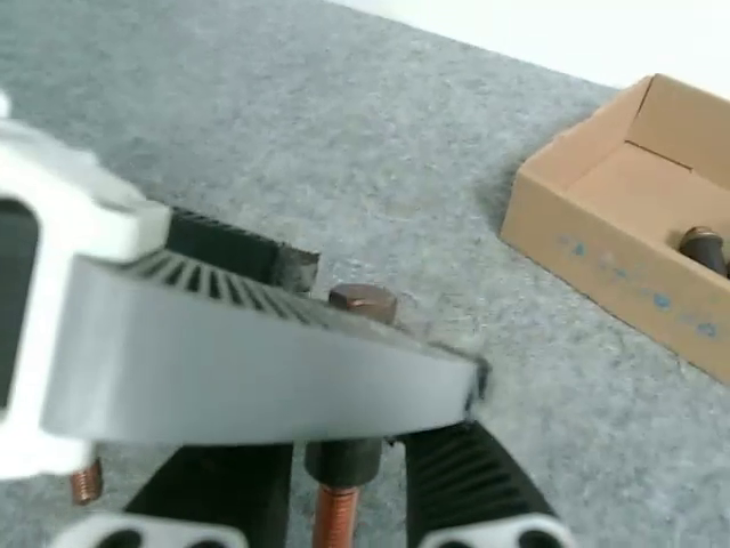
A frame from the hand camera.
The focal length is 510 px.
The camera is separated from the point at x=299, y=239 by 11.8 inches.
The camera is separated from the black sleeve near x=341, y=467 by 4.5 inches.
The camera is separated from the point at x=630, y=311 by 10.1 inches.
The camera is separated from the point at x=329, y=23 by 19.6 inches.
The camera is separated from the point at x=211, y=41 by 18.5 inches.
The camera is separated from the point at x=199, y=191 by 12.8 inches.
